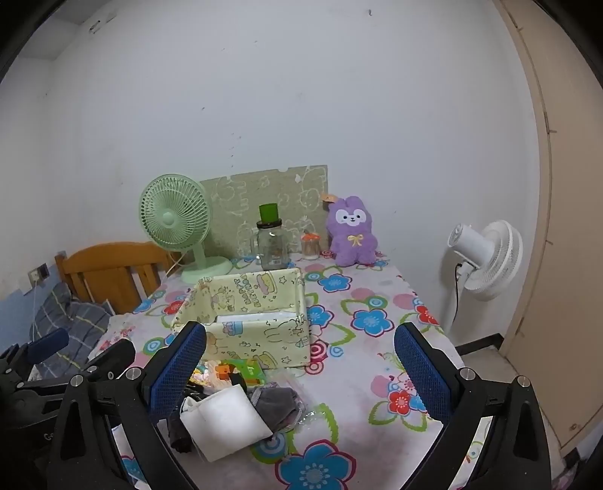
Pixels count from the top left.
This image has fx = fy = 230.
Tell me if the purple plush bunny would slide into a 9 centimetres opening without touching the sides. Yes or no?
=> no
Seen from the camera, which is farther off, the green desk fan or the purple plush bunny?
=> the purple plush bunny
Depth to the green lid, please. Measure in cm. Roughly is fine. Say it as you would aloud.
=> sixty-one centimetres
